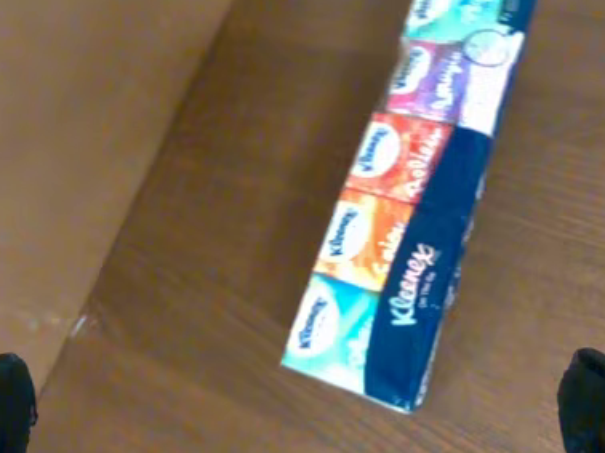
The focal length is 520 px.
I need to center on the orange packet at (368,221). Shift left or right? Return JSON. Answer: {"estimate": "right"}
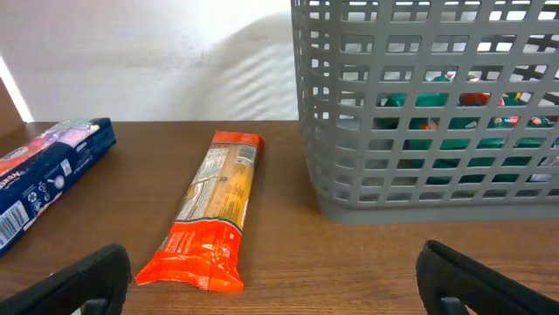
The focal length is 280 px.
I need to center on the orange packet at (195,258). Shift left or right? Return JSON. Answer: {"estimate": "left"}
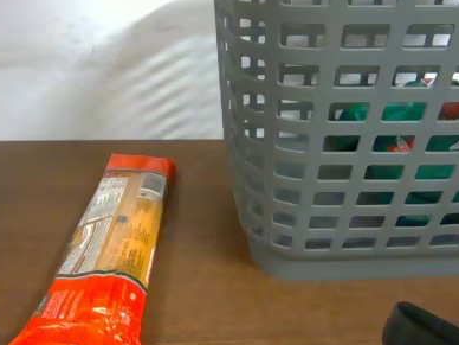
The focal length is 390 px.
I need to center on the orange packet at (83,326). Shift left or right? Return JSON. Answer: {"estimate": "left"}
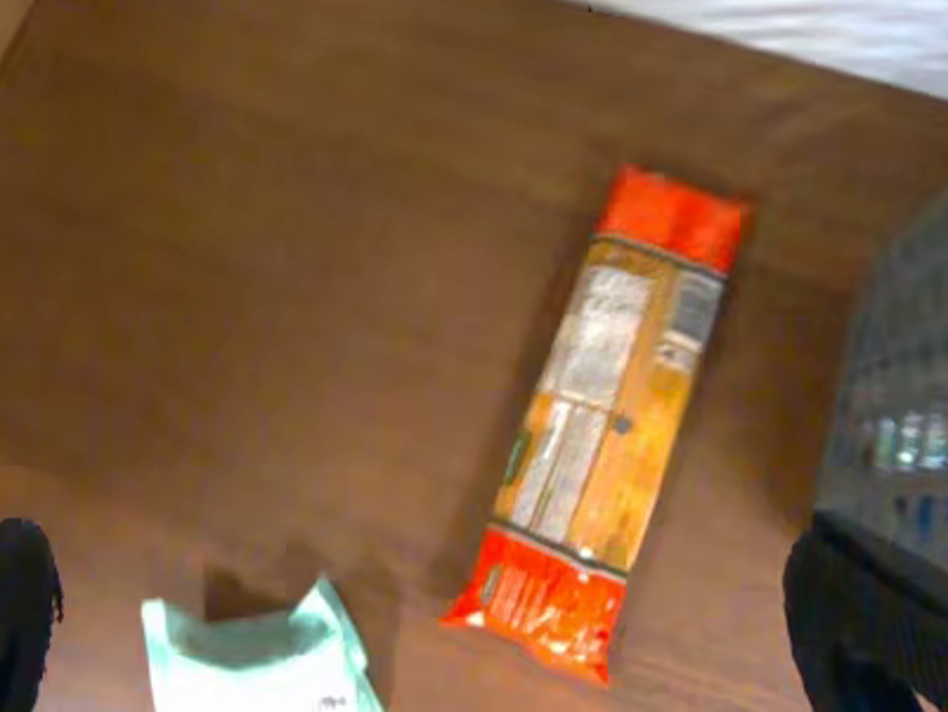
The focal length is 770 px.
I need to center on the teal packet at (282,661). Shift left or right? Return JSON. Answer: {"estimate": "left"}
